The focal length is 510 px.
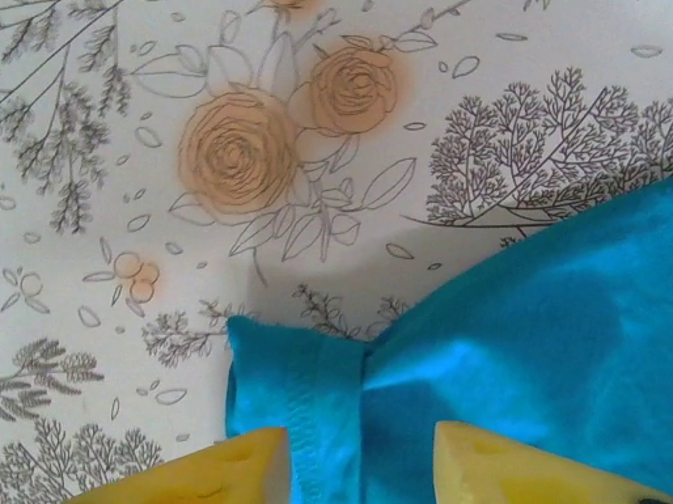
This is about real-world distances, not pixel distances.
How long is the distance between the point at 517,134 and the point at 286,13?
7.9cm

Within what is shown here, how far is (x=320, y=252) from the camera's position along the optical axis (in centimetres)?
15.7

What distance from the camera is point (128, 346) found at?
0.17 m

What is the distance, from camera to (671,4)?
5.42 inches

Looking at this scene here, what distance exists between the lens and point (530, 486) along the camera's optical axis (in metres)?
0.07

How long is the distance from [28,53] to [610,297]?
200 mm

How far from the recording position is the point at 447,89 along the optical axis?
15.0 centimetres

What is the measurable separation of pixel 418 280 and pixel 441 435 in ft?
0.23

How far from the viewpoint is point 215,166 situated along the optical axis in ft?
0.54

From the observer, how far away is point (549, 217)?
144mm

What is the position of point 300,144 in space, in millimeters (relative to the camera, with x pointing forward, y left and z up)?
(158, 11, 33)

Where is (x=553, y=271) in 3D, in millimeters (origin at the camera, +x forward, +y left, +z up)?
(134, -58, -5)

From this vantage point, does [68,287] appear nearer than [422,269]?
No

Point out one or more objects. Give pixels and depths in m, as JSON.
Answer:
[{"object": "t-shirt", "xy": [558, 303], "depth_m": 0.135}]

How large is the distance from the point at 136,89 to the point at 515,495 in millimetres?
159

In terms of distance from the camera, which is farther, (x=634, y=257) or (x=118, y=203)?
(x=118, y=203)

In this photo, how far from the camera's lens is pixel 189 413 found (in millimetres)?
166

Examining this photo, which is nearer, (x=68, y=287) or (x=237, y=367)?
(x=237, y=367)
